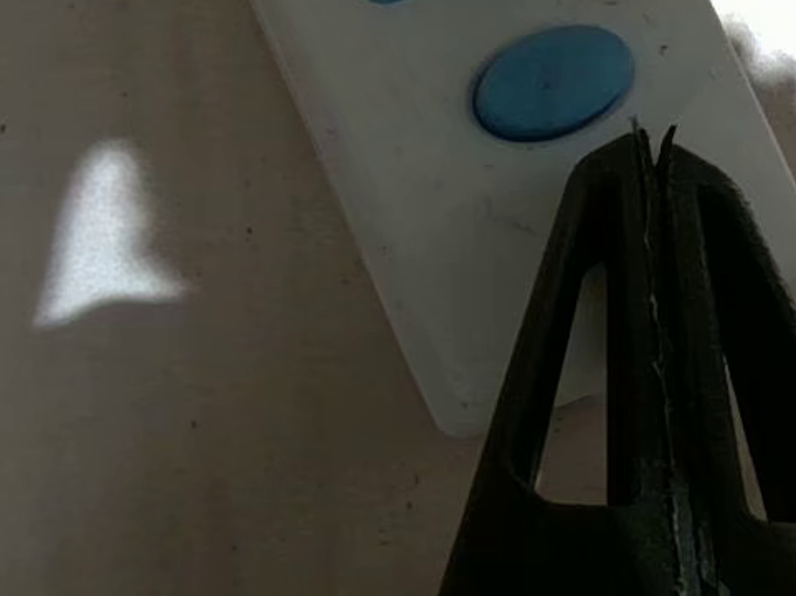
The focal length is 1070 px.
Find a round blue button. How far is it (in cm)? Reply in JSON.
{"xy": [554, 80], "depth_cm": 14.4}
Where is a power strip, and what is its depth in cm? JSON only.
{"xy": [413, 118], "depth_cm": 13.7}
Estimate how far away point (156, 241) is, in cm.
13.3
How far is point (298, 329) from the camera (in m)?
0.135
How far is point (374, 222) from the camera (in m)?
0.135
